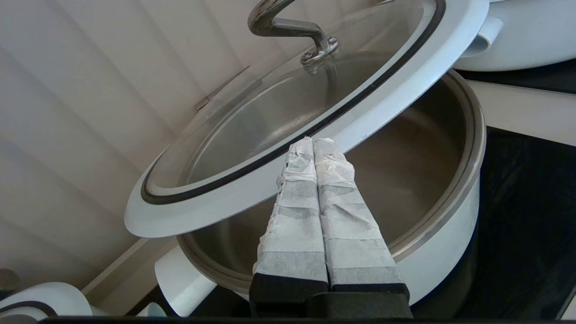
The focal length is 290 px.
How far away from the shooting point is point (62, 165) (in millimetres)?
366

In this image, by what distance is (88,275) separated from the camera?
472mm

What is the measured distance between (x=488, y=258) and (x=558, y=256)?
0.053 metres

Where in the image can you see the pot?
(445, 234)

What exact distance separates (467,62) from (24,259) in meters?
0.668

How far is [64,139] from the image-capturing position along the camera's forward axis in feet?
1.162

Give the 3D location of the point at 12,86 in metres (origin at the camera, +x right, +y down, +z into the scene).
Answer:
(-0.289, -0.083, 0.302)

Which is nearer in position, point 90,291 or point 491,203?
point 491,203

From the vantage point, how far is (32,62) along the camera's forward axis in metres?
0.304

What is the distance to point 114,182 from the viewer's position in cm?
42.5

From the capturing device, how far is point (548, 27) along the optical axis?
351 mm

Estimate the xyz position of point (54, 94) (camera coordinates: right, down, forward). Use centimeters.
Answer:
(-26.5, -8.1, 32.8)

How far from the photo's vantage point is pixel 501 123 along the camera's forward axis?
369 millimetres

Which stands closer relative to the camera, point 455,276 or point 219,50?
point 455,276

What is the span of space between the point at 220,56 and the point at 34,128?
9.80 inches

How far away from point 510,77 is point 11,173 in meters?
0.650

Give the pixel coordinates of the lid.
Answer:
(270, 113)

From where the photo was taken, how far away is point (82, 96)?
1.137ft
